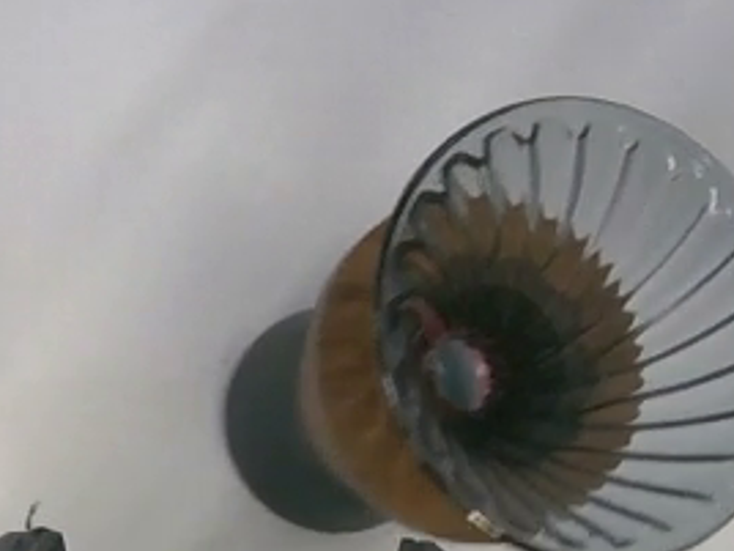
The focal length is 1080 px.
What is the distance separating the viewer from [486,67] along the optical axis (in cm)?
49.9

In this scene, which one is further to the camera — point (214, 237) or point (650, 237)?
point (214, 237)

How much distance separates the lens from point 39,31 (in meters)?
0.432

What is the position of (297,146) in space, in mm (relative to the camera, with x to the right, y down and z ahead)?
(-30, -53, 458)

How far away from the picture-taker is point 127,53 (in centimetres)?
44.3

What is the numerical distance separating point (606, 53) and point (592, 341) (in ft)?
0.804

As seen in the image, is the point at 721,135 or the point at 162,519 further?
the point at 721,135

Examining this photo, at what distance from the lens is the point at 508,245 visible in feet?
1.020

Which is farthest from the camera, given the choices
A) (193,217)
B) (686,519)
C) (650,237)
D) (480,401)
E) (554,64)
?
(554,64)

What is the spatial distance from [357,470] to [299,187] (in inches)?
7.56

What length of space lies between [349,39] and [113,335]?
166 millimetres

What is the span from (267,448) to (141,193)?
113 mm

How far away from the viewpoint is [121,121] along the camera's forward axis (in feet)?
1.426

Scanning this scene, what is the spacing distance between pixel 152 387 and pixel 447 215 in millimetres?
178

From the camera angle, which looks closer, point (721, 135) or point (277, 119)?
point (277, 119)

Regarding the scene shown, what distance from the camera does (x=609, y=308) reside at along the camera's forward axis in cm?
30.8

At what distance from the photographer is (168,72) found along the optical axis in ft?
1.466

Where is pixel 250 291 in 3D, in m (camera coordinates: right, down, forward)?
(-0.047, 0.007, 0.436)

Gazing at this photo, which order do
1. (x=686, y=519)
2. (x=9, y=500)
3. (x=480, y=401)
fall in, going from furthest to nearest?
(x=9, y=500) > (x=480, y=401) > (x=686, y=519)

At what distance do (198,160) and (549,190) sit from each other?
0.195 meters

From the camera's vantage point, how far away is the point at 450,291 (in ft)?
1.014

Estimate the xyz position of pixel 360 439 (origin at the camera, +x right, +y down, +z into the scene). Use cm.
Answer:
(-0.2, 4.4, 28.6)

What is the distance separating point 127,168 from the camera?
431 mm
